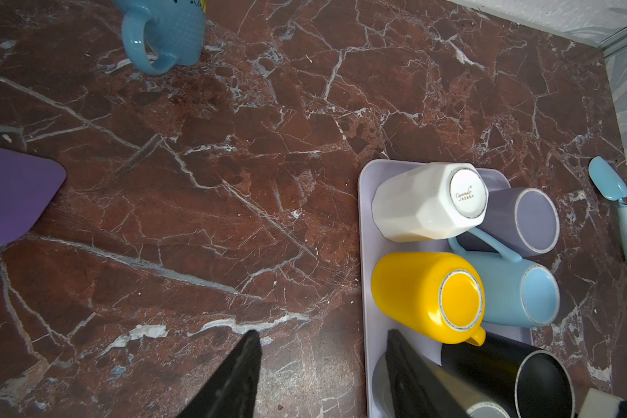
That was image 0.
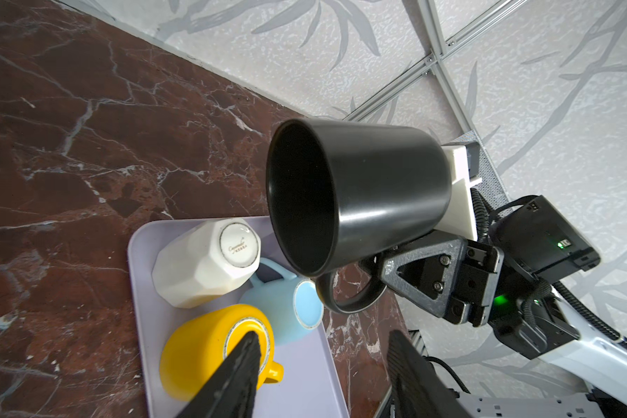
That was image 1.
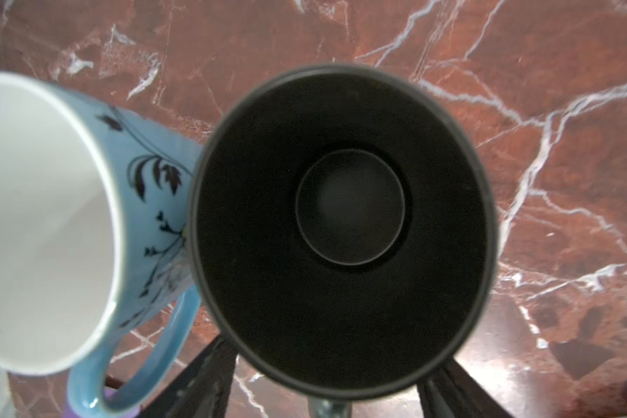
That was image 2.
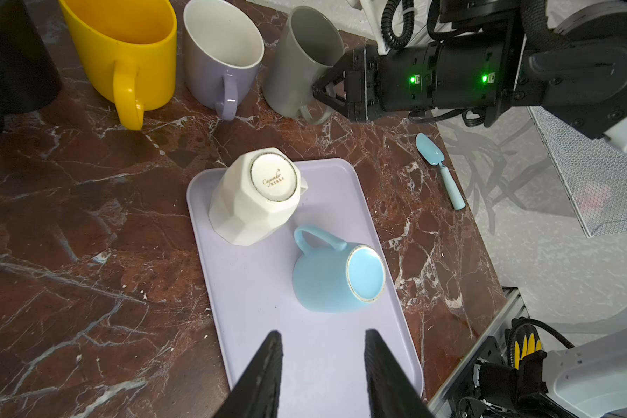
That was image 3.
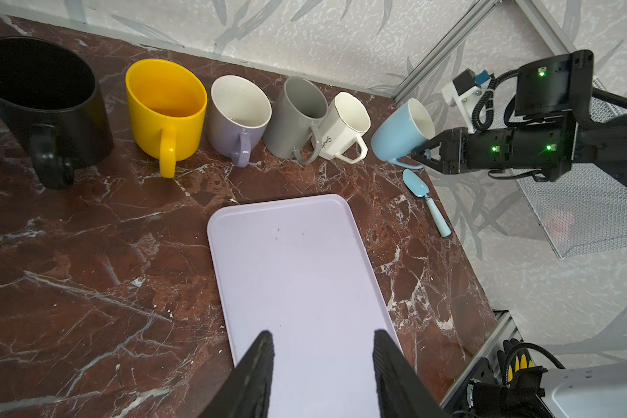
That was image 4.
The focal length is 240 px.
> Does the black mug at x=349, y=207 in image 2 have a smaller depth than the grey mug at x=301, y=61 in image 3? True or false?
true
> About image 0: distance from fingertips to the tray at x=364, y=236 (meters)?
0.222 metres
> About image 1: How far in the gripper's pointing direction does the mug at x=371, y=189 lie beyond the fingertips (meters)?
0.042 metres
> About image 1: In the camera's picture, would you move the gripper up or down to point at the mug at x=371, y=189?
up
